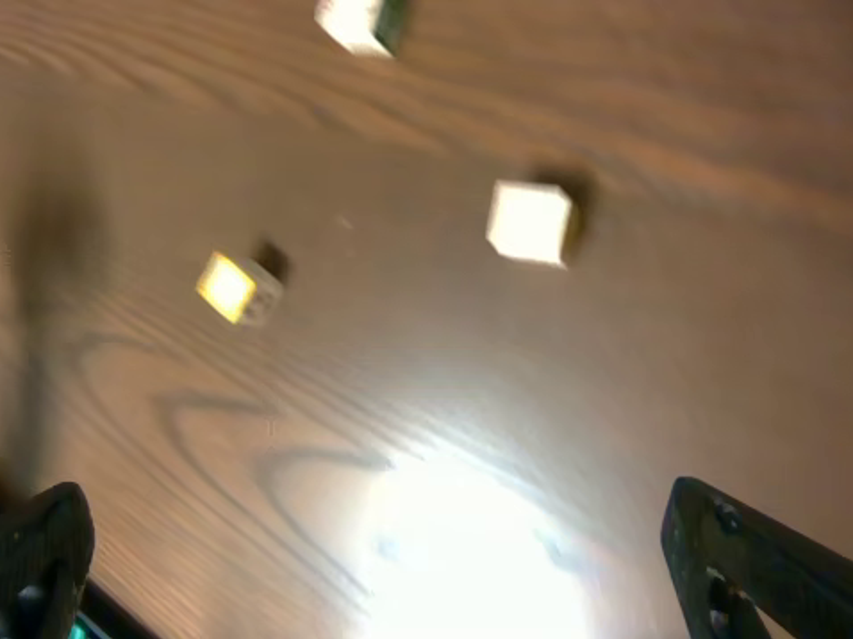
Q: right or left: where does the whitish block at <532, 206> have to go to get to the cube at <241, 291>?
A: left
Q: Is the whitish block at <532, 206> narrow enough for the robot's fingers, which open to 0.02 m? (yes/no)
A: No.
